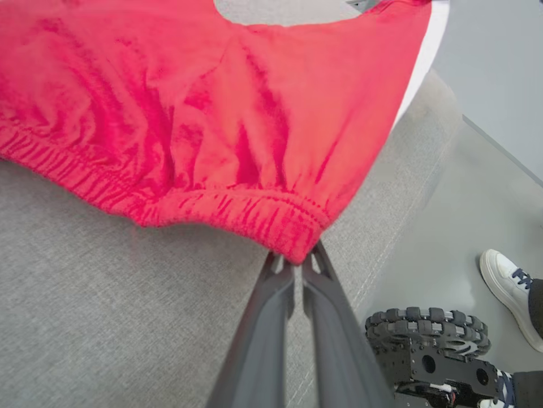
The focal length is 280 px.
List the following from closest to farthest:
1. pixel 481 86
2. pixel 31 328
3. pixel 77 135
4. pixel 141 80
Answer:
1. pixel 31 328
2. pixel 77 135
3. pixel 141 80
4. pixel 481 86

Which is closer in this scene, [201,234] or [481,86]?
[201,234]

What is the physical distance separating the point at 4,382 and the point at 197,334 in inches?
3.12

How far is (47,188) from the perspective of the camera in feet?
0.530

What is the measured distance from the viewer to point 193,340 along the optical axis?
14.8 cm

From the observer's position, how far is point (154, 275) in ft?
0.520

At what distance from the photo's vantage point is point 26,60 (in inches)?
6.71

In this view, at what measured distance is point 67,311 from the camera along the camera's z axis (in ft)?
0.449

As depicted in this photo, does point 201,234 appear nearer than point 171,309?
No

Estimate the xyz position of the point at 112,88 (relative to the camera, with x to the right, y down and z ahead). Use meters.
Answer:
(-0.093, -0.068, 0.174)

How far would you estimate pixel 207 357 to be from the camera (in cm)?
14.6

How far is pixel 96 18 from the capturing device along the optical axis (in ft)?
0.647

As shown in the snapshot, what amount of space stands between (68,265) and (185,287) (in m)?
0.057

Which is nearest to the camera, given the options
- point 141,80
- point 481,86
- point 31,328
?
point 31,328

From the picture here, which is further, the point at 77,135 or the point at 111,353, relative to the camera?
the point at 77,135

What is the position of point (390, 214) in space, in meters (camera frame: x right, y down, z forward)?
(0.113, 0.010, 0.252)

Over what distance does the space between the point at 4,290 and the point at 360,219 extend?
0.224m

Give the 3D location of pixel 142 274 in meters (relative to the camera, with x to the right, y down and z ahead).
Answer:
(-0.069, 0.038, 0.157)

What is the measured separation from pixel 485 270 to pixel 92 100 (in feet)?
3.186

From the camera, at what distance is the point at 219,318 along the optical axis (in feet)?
0.518

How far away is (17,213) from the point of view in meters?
0.150

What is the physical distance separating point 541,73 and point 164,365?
1.480 metres

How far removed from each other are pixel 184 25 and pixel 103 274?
18.2cm
